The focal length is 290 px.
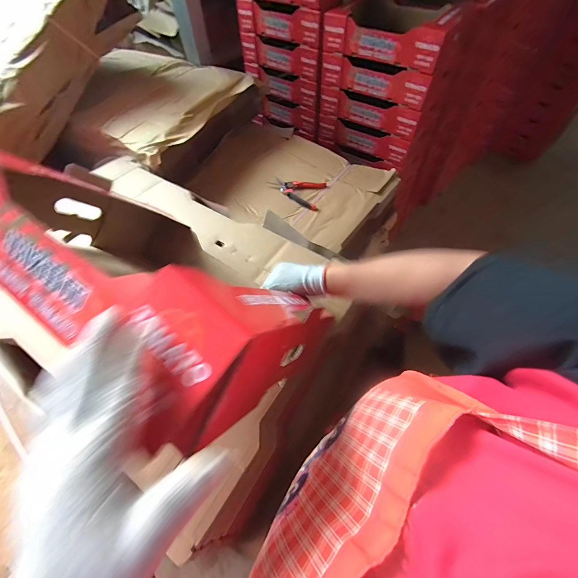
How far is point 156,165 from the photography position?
2.477 feet

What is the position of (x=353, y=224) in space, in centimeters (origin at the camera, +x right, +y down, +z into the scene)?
(17.9, -17.9, 79.9)

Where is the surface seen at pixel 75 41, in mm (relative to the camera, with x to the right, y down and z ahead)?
(-572, -664, 775)

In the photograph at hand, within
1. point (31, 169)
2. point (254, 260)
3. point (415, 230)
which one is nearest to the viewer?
point (31, 169)

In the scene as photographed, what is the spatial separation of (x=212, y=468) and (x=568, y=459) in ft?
0.562

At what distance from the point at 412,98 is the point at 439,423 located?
41.09 inches

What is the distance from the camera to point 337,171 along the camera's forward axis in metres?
0.926

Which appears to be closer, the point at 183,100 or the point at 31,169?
the point at 31,169

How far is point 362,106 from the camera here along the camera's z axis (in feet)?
3.396

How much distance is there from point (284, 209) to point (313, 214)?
8.5 cm

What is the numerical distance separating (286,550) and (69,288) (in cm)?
25.5

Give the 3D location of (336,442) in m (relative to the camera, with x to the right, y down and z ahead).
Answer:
(0.042, 0.136, 0.256)

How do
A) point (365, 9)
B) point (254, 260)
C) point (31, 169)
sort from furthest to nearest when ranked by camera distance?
point (365, 9), point (254, 260), point (31, 169)

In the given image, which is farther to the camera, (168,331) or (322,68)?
(322,68)

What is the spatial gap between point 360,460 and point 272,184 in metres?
0.818

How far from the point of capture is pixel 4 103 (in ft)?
2.344

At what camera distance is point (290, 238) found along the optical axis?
69.4cm

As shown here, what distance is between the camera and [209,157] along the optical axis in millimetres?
935

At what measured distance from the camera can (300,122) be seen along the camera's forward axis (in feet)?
4.105

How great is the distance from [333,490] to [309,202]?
74.1 cm

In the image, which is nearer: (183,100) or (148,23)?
(183,100)

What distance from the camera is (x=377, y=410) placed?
0.748 ft

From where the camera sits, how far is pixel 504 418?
16.2 centimetres
